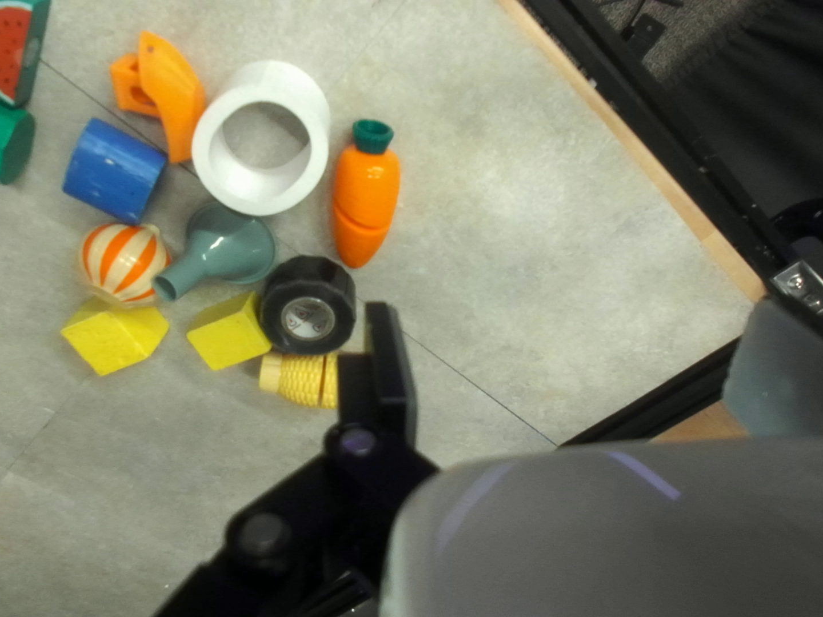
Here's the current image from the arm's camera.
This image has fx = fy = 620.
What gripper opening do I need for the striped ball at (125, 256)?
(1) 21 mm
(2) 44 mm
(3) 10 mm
(2)
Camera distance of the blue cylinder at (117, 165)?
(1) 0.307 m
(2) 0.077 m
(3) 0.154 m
(1)
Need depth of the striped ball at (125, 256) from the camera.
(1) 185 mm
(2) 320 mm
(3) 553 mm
(2)
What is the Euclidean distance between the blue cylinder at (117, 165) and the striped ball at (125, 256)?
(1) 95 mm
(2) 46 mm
(2)
